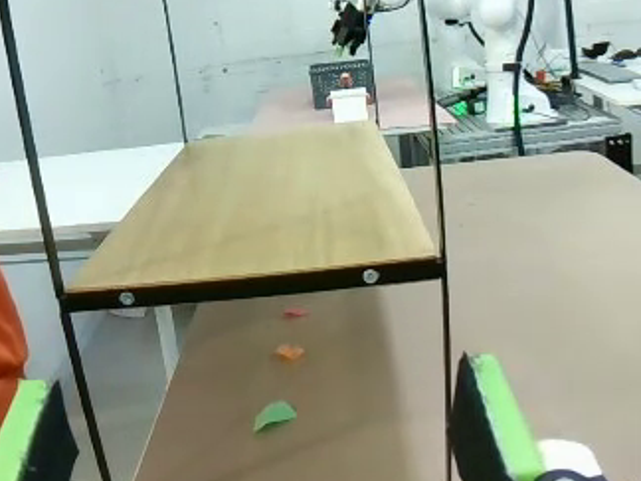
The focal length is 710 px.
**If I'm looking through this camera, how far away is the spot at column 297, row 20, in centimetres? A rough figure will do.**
The estimated depth of the spot at column 297, row 20 from the camera is 349 centimetres.

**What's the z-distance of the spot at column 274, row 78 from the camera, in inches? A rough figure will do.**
From the lens, the spot at column 274, row 78 is about 141 inches away.

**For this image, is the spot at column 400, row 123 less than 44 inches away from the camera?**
nope

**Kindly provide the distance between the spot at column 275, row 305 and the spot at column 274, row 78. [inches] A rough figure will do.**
The real-world distance between the spot at column 275, row 305 and the spot at column 274, row 78 is approximately 118 inches.

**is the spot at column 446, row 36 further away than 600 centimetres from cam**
nope

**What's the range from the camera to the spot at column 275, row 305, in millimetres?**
Measured from the camera, the spot at column 275, row 305 is 710 millimetres away.

